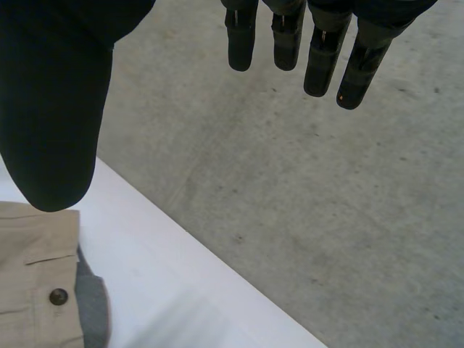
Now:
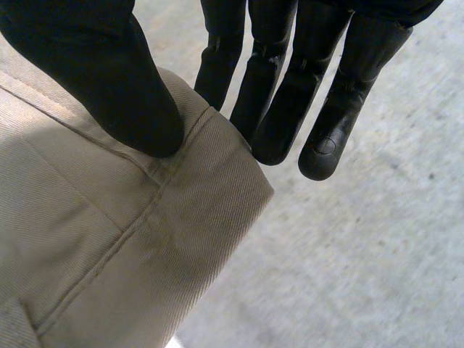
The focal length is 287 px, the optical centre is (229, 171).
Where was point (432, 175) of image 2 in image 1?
[437, 89]
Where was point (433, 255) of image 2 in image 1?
[450, 157]
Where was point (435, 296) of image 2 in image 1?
[458, 191]
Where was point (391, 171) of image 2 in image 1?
[400, 94]
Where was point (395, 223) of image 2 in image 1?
[412, 139]
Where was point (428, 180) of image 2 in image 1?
[435, 95]
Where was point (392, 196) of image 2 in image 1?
[405, 116]
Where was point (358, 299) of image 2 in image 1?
[392, 210]
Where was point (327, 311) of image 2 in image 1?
[367, 226]
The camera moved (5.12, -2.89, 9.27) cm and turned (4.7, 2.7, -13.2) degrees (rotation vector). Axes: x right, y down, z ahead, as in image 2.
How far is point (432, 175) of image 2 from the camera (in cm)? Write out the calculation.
Match in image 1: (437, 89)
Lens distortion: small
With the camera's turn undone = (437, 89) rotated by (-4.7, -2.7, 13.2) degrees = (424, 161)
Shift in y = 161 - 175 = -14 px
Pixels from centre = 161 - 171 = -10 px
Depth = (focal length × move down - pixels from centre × move ahead) / shift = (287 × (-2.89) - (-10) × 9.27) / (-14) = (-829.43 - (-92.7)) / (-14) = -736.73 / (-14) = 52.6 cm
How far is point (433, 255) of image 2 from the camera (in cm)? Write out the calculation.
Match in image 1: (450, 157)
Lens distortion: small
With the camera's turn undone = (450, 157) rotated by (-4.7, -2.7, 13.2) degrees = (425, 228)
Shift in y = 228 - 255 = -27 px
Pixels from centre = 228 - 171 = 57 px
Depth = (focal length × move down - pixels from centre × move ahead) / shift = (287 × (-2.89) - 57 × 9.27) / (-27) = (-829.43 - 528.39) / (-27) = -1357.82 / (-27) = 50.3 cm
